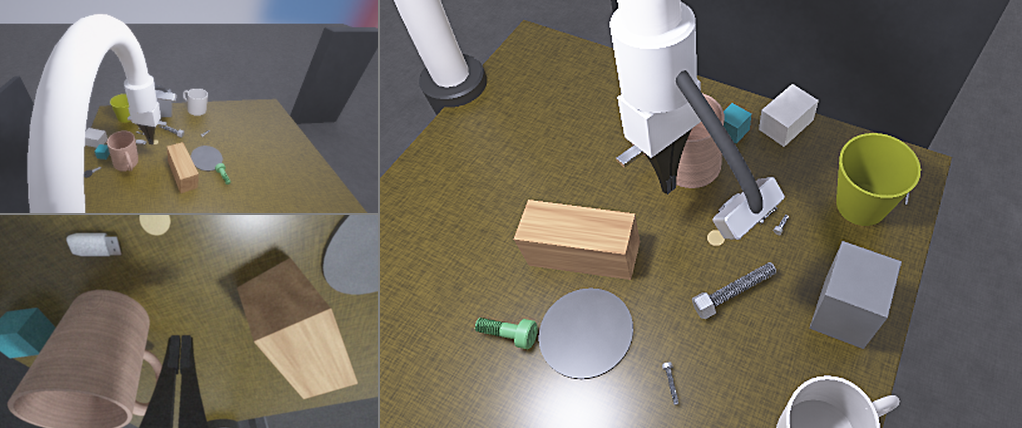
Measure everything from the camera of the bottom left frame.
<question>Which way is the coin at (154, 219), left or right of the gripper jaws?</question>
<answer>That's left.</answer>
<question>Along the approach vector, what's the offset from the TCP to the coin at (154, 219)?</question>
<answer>6.1 cm from the fingertips.</answer>
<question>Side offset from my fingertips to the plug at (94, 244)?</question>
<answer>Probably 6.3 cm left.</answer>
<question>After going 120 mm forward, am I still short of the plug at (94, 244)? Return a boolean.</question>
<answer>False</answer>
